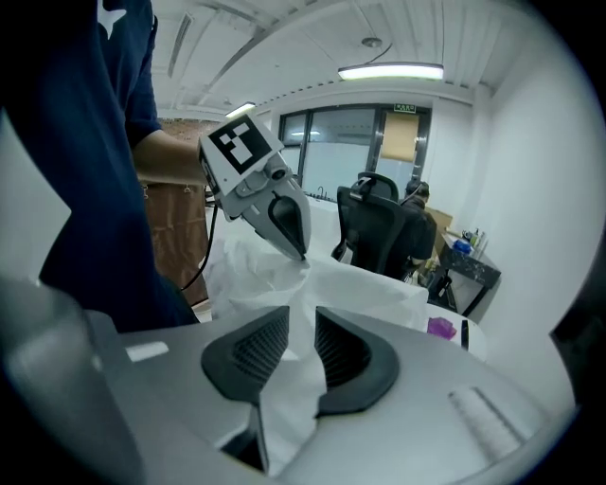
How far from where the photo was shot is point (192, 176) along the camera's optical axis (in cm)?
17.7

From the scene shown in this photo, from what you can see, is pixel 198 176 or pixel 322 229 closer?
pixel 198 176

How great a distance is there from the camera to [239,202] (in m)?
0.154

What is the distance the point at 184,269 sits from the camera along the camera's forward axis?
28.78 inches

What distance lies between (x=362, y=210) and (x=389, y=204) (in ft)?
0.653

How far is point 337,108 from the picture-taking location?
2.332m

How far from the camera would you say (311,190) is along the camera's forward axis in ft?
10.895

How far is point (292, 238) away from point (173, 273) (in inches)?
37.41

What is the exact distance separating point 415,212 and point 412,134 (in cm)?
223.3

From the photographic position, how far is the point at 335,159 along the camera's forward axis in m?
2.741

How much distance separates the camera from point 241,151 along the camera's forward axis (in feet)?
0.402

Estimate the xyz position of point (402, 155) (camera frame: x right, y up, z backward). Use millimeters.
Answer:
(1706, 1433, -1992)

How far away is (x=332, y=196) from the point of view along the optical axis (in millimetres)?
2994

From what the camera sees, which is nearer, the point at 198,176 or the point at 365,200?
the point at 198,176

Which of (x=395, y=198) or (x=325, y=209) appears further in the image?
(x=325, y=209)

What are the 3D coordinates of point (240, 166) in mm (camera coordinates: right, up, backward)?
(-63, 71, -126)

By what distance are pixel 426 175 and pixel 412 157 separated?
1.796 feet
